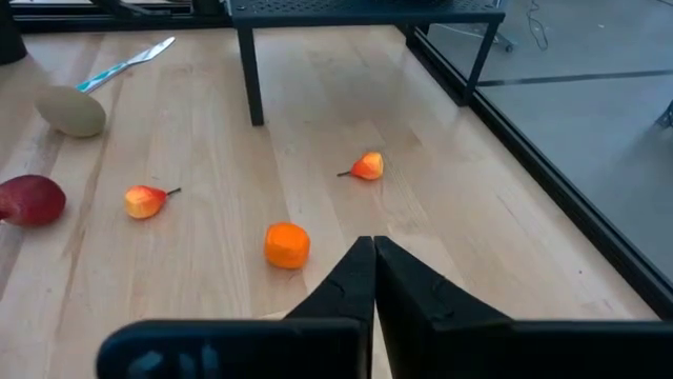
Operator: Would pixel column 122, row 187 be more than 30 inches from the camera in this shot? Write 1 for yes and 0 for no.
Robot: 0
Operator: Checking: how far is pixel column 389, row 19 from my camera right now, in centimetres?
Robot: 38.1 centimetres
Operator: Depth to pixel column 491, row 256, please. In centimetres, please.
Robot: 33.3 centimetres
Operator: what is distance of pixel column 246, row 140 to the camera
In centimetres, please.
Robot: 41.9 centimetres
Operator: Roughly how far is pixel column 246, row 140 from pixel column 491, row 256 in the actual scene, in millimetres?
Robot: 306 millimetres
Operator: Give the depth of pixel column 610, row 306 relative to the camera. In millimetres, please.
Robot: 305 millimetres
